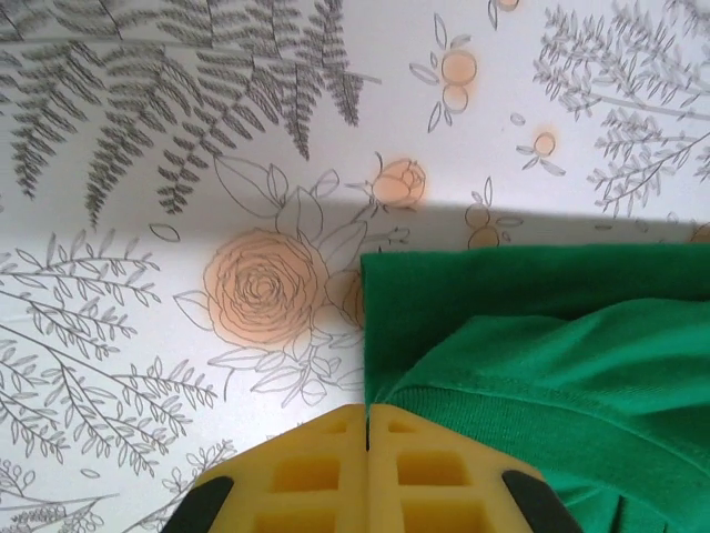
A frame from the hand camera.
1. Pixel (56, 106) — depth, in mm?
122 mm
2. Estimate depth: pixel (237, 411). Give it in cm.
15.0 cm
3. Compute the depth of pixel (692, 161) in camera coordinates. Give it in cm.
17.5 cm
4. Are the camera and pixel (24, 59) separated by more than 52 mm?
yep
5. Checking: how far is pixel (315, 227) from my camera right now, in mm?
145 mm
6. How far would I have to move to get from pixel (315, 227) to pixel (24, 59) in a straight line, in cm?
9.3 cm
